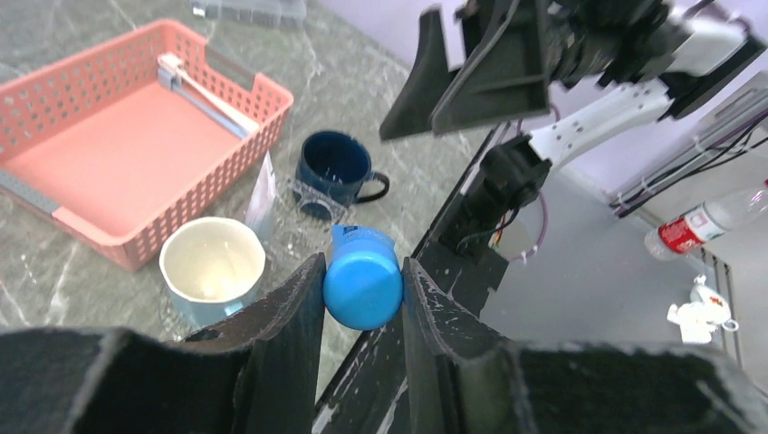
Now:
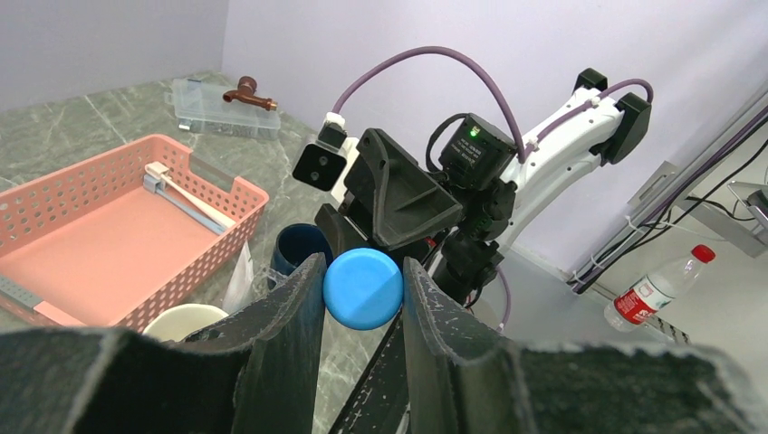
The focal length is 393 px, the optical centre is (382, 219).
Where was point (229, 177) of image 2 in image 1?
[250, 74]
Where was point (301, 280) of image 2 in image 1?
on the gripper
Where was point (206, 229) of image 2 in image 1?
[227, 132]
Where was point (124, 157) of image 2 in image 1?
[134, 47]
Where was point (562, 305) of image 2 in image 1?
[600, 229]
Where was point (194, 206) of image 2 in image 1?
[213, 106]
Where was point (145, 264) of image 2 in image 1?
[165, 168]
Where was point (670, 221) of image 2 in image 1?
[747, 146]
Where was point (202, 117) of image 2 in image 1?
[218, 1]
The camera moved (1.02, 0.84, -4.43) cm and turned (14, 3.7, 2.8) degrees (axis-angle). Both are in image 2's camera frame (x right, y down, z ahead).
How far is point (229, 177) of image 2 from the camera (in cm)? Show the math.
Same point in image 1: (250, 74)
Lens distortion: small
With the camera's turn undone = (250, 74) rotated by (-14, -3.7, -2.8) degrees = (225, 181)
Parallax in x = 225 - 229 = -4 px, too small to triangulate
Depth ≈ 58.4 cm
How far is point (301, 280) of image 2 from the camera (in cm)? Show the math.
Same point in image 1: it moves with the camera, so can't triangulate
Depth ≈ 11.0 cm
